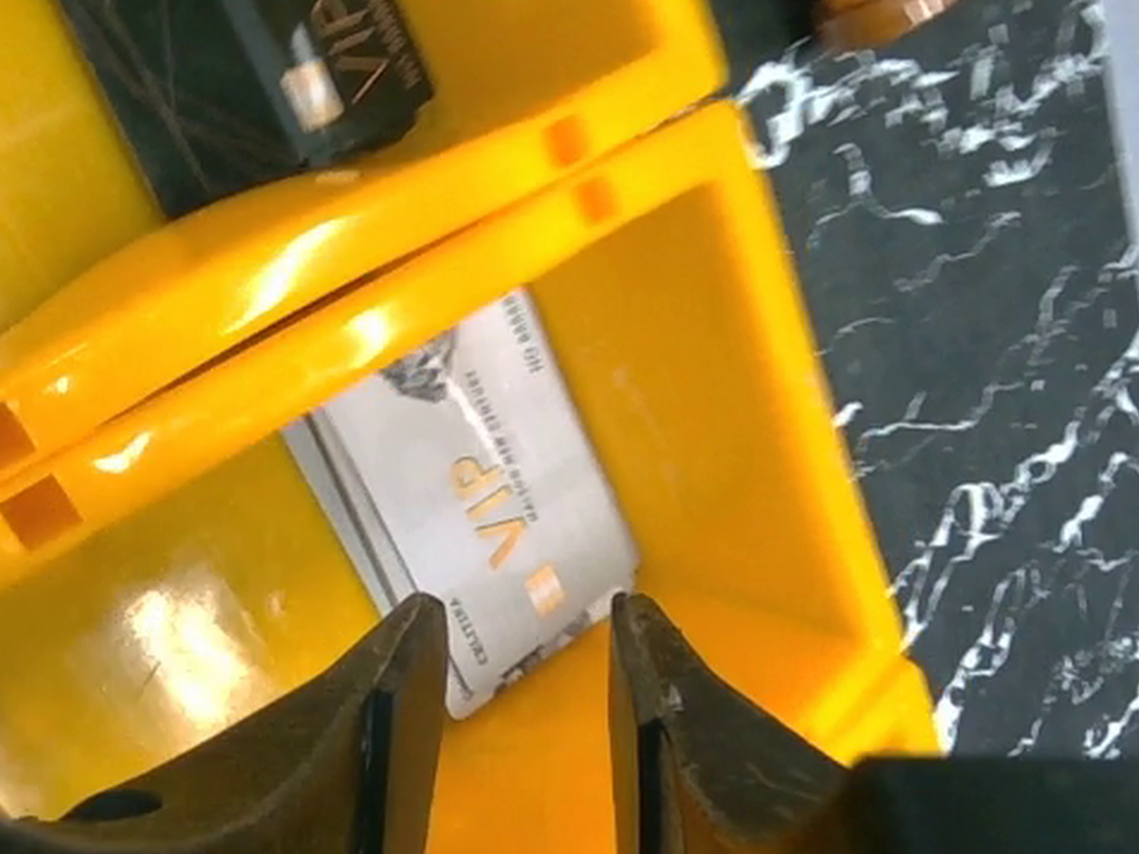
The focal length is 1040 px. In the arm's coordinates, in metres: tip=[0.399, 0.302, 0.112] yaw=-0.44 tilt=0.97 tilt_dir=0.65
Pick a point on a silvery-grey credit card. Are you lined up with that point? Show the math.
Silvery-grey credit card: at (443, 458)
Spot straight below the gripper: (313, 562)
Offset right in the image ≈ 0.027 m
Offset up in the image ≈ 0.020 m
Image right, in the arm's axes = (cos(yaw), sin(yaw)) = (cos(-0.44), sin(-0.44)) = (0.905, -0.426)
Image up, in the arm's axes = (-sin(yaw), cos(yaw)) = (0.426, 0.905)
Move = offset right · image right + offset up · image up = 0.027 · (0.905, -0.426) + 0.020 · (0.426, 0.905) = (0.033, 0.007) m
Target = tip + move = (0.399, 0.302) + (0.033, 0.007) = (0.432, 0.309) m
Distance to move = √(0.033² + 0.007²) = 0.034 m
Lined up (within 0.02 m)? 0.034 ≥ 0.02, so no
